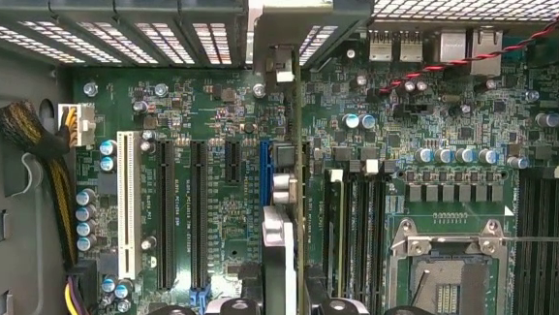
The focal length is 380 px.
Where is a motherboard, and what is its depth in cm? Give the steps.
Position in the image: (412, 167)
Endpoints: (77, 188), (518, 193)
Size in the image = sqrt((518 - 77)^2 + (193 - 188)^2) = 441 px
Physical size: about 27.4 cm
Distance = focal length * physical size / size in the image = 380 * 27.4 / 441 = 23.6 cm
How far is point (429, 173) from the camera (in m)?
0.23
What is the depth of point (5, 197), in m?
0.17
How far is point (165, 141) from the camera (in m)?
0.22
